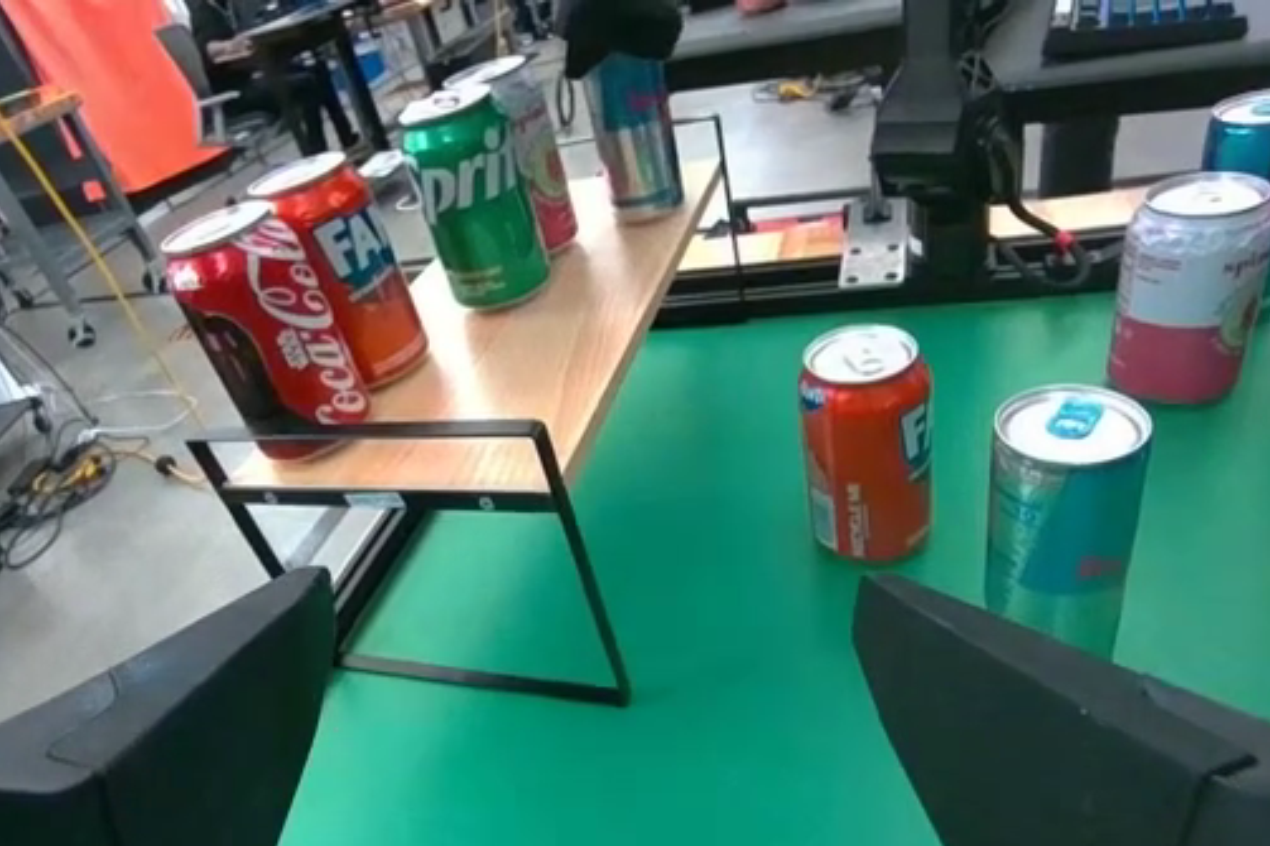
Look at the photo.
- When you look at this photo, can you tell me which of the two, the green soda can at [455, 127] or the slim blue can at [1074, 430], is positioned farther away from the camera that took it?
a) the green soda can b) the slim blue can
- a) the green soda can
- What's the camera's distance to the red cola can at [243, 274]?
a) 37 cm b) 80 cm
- a) 37 cm
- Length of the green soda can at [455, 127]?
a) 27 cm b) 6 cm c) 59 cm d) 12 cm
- d) 12 cm
